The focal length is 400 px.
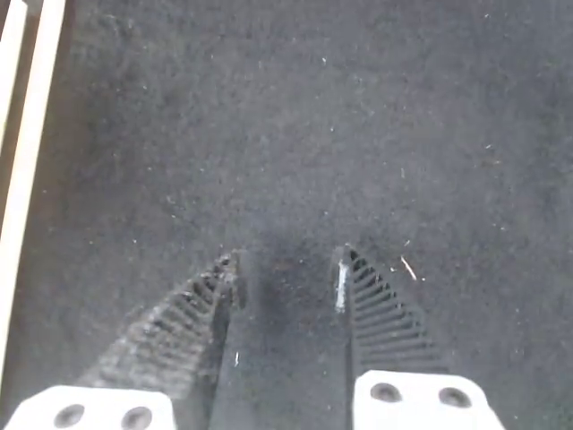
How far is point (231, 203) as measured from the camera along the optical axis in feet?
0.444

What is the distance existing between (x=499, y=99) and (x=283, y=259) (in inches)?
3.65

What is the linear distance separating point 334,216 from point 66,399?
0.296 ft

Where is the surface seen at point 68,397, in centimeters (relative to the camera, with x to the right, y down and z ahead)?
(-4.1, 3.3, 7.4)

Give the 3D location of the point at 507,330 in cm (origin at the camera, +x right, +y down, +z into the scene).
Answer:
(7.2, 3.9, 13.9)

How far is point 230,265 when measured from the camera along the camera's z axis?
11.8 cm

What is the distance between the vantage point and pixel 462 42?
14.0 centimetres

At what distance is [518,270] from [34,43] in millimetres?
180

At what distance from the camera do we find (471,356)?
0.138 metres

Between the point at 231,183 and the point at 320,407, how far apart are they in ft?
0.264

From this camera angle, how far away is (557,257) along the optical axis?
14.0 cm

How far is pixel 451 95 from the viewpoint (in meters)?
0.140

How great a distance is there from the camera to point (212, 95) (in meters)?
0.136

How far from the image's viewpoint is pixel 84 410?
72mm

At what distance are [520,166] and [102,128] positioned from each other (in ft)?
0.466

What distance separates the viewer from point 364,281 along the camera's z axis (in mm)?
111

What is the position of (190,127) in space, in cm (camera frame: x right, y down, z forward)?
(-3.5, -2.9, 13.5)

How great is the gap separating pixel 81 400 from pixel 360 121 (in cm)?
11.0
